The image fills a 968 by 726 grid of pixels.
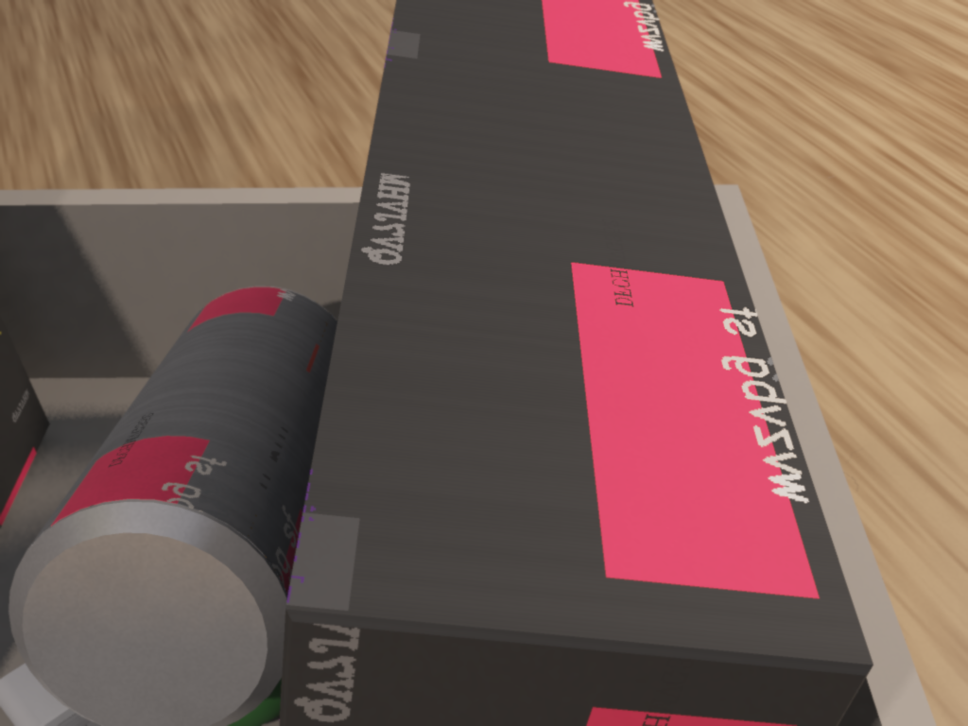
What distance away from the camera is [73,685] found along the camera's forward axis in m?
0.21

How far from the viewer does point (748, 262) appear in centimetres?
32.6

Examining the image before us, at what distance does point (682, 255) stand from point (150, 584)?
0.11m

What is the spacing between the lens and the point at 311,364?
11.05 inches

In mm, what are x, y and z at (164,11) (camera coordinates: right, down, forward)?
(-202, -223, 698)

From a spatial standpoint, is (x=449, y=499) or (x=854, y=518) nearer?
(x=449, y=499)

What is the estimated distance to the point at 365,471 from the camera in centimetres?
12.2

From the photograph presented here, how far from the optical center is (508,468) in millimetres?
126

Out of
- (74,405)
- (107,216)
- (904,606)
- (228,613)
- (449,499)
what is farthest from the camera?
(74,405)

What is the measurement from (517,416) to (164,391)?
0.14m

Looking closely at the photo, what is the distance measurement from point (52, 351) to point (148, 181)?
15.4 cm

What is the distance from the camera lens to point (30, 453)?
14.07 inches

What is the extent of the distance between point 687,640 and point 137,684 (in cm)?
13.4

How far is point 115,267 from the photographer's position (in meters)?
0.37

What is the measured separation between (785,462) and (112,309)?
30.0cm

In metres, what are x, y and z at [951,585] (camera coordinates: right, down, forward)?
(0.138, 0.066, 0.325)

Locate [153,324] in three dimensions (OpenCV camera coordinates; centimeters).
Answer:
(-11.6, -1.3, 38.6)

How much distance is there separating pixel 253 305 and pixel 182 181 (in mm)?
249

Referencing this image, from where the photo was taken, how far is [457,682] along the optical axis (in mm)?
112

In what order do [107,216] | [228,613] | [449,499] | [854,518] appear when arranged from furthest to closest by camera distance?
1. [107,216]
2. [854,518]
3. [228,613]
4. [449,499]

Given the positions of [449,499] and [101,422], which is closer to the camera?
[449,499]

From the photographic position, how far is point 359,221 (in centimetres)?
16.3

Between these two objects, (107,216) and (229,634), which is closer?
(229,634)
